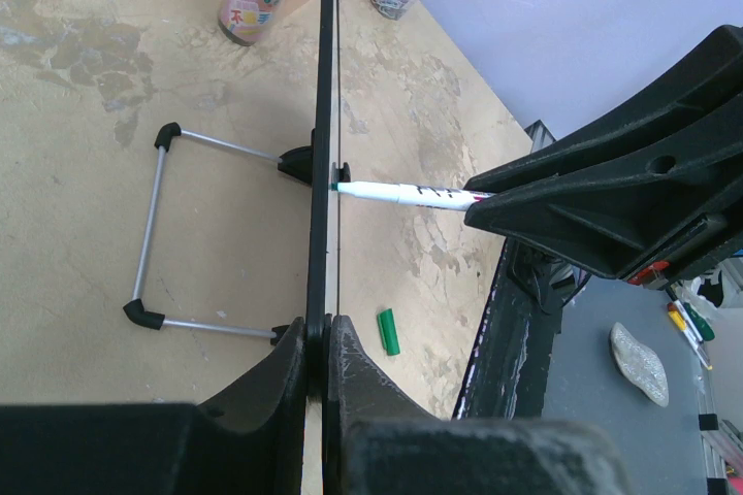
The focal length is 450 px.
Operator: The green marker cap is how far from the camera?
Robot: ~401 mm
